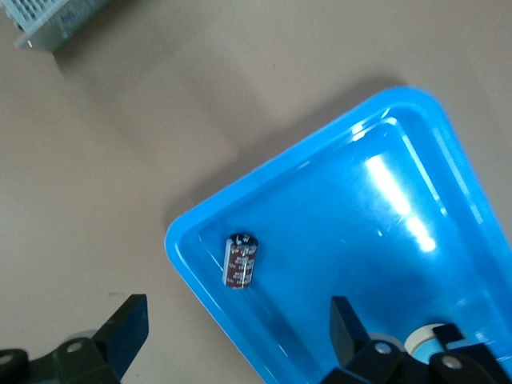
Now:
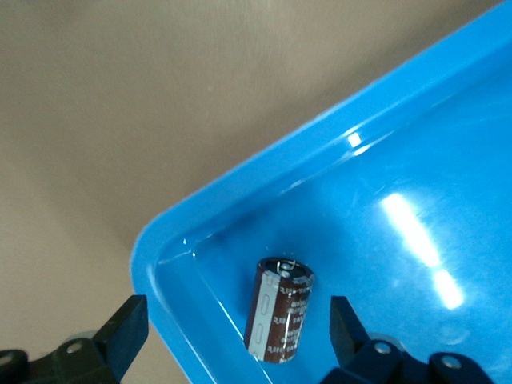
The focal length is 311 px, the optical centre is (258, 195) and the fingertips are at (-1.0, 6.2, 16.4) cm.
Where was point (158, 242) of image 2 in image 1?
[179, 231]
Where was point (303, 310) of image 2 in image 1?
[251, 262]
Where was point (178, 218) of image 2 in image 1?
[189, 217]
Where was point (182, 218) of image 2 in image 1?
[192, 219]
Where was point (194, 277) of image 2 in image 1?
[199, 246]
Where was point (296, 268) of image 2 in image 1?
[248, 238]
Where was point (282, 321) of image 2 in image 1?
[233, 266]
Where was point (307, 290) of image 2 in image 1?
[250, 252]
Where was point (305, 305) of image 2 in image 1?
[251, 258]
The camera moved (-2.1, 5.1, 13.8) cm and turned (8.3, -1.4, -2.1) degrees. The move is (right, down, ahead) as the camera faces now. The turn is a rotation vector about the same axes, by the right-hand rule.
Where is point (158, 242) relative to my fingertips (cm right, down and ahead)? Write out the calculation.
In image 1: (179, 231)
Lens distortion: small
Corrected for the turn = (179, 231) rotated by (-8.3, 1.4, 2.1) degrees = (183, 275)
Shift in y = 275 - 242 = 33 px
Pixels from centre = 275 - 195 = 80 px
Depth = (focal length * move down - pixels from centre * move ahead) / shift = (311 * 5.1 - 80 * 13.8) / 33 = (1586.1 - 1104) / 33 = 482.1 / 33 = 14.6 cm
Right of the camera = (x - centre x) * depth / focal length = (158 - 258) * 14.6 / 311 = -4.7 cm
Down from the camera = (y - centre y) * depth / focal length = (242 - 195) * 14.6 / 311 = 2.2 cm
From the fingertips = (right, down, depth) - fingertips = (-4.7, 2.2, 14.6) - (-1.0, 6.2, 16.4) = (-3.7, -4.0, -1.8) cm
If I closed now, would that point be between the fingertips? no
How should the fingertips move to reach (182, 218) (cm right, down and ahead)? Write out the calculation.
In image 1: (192, 219)
Lens distortion: small
Corrected for the turn = (192, 219) rotated by (-8.3, 1.4, 2.1) degrees = (197, 263)
Shift in y = 263 - 218 = 45 px
Pixels from centre = 263 - 195 = 68 px
Depth = (focal length * move down - pixels from centre * move ahead) / shift = (311 * 5.1 - 68 * 13.8) / 45 = (1586.1 - 938.4) / 45 = 647.7 / 45 = 14.4 cm
Right of the camera = (x - centre x) * depth / focal length = (182 - 258) * 14.4 / 311 = -3.5 cm
Down from the camera = (y - centre y) * depth / focal length = (218 - 195) * 14.4 / 311 = 1.1 cm
From the fingertips = (right, down, depth) - fingertips = (-3.5, 1.1, 14.4) - (-1.0, 6.2, 16.4) = (-2.5, -5.1, -2.0) cm
If I closed now, would that point be between the fingertips? no
